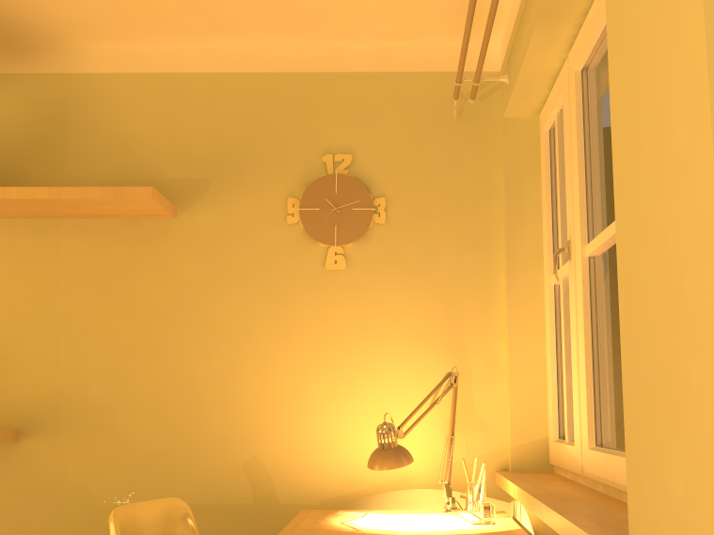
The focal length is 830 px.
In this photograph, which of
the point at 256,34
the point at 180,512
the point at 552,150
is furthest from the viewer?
the point at 256,34

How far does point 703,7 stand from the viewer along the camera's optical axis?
40.1 inches

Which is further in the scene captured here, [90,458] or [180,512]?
[90,458]

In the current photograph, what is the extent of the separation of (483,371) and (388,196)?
722 millimetres

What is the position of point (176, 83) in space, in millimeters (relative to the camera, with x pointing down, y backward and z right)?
(-694, -3166, -679)

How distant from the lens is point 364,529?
232cm

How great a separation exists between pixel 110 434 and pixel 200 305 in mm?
548

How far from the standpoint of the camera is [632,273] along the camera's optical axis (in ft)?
4.37

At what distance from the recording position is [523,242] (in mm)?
2946

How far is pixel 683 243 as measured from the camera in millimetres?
1092

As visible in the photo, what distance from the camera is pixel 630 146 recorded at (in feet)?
4.41

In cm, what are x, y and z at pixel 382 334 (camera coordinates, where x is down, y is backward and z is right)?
(24, -297, 9)

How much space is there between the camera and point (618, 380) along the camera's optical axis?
200cm

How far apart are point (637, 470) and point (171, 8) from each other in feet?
7.41

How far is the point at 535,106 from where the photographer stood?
2.91 meters

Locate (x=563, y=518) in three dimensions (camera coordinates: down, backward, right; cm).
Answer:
(50, -165, 41)

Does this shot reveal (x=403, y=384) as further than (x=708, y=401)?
Yes

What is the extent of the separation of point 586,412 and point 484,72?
4.71ft

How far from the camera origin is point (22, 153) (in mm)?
3153

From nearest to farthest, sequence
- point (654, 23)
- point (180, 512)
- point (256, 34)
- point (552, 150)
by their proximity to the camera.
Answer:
1. point (654, 23)
2. point (180, 512)
3. point (552, 150)
4. point (256, 34)

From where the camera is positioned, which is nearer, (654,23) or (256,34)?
(654,23)

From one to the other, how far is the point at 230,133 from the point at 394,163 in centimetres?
62

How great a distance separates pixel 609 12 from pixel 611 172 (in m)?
0.65
